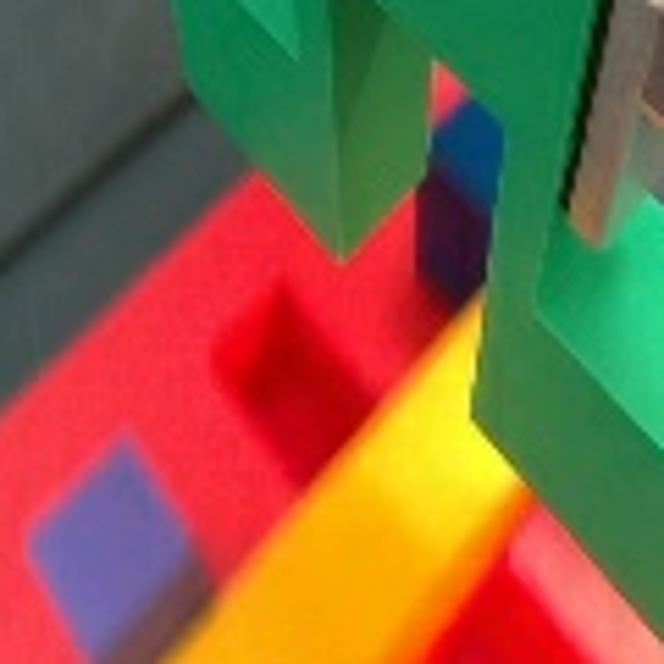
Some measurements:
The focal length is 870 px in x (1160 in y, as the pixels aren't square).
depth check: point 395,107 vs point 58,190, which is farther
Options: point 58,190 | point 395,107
point 58,190
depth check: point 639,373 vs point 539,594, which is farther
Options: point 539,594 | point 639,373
point 539,594
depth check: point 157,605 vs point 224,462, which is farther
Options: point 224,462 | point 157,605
point 224,462
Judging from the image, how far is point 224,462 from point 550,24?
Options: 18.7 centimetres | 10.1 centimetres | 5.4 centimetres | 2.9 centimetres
18.7 centimetres
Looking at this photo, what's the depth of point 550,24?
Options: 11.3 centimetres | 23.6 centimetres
11.3 centimetres
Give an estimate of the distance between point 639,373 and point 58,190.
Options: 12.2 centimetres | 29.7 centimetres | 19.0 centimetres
29.7 centimetres
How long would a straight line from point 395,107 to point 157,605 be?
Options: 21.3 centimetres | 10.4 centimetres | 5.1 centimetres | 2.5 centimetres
10.4 centimetres
